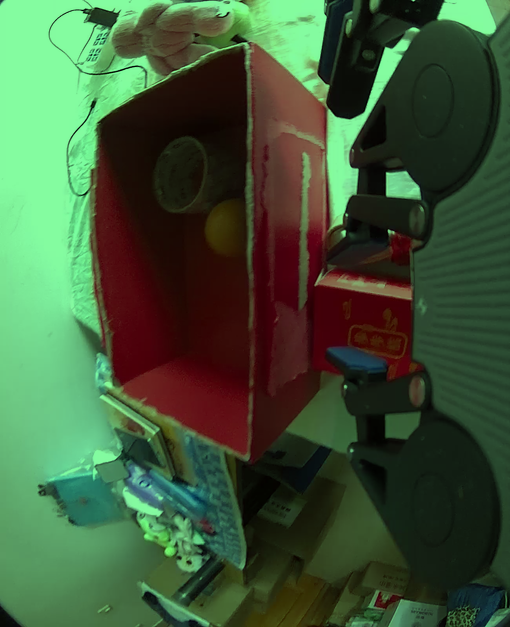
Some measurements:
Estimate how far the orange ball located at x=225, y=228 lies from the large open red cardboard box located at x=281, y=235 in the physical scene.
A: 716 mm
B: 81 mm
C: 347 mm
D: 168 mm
B
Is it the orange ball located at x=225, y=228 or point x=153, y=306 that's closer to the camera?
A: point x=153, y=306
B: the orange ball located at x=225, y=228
B
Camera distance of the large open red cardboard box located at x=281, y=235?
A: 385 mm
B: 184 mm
B
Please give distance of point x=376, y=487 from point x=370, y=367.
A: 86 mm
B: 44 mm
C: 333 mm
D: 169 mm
B
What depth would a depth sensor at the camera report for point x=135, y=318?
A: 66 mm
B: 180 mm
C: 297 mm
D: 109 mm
C
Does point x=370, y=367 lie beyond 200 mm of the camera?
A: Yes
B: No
B
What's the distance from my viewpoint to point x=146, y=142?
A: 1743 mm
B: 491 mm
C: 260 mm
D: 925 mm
C
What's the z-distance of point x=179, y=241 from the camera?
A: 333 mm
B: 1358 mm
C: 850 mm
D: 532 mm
A
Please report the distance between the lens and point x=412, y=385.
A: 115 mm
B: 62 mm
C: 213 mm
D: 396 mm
B
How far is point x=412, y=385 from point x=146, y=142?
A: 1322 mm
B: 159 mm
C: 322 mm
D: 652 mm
C
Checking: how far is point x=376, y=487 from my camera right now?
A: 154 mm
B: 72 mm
B
